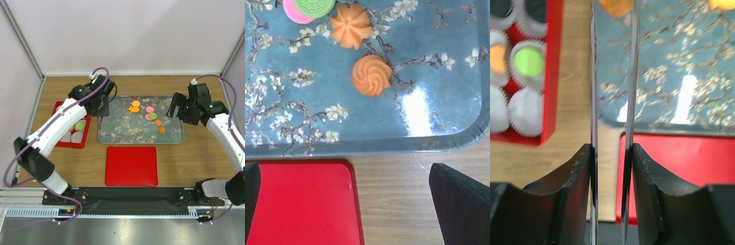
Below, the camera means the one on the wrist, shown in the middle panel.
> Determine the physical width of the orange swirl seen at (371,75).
About 4.0 cm.
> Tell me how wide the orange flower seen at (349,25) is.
Around 3.9 cm, I'd say.
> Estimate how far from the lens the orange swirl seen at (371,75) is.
Roughly 30.5 cm from the viewpoint.
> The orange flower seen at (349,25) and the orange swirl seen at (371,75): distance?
It comes to 5.3 cm.
